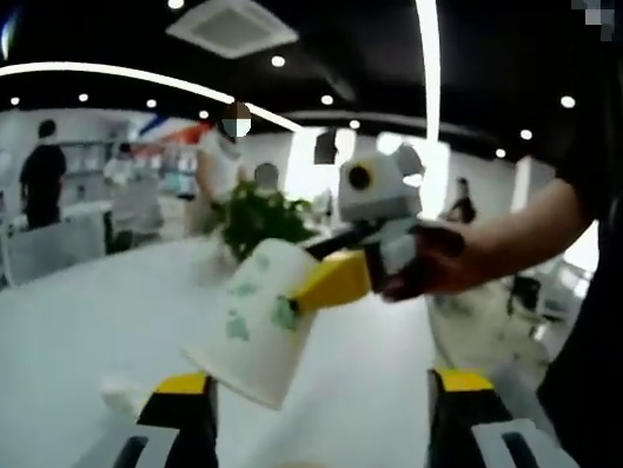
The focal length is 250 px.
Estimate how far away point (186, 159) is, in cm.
445.7
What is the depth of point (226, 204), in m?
0.76
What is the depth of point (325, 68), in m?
2.84
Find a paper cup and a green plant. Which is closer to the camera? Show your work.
Paper cup: at (250, 353), depth ≈ 11.7 cm
Green plant: at (252, 217), depth ≈ 70.5 cm
Compare the depths: 11.7 < 70.5
Closer: paper cup
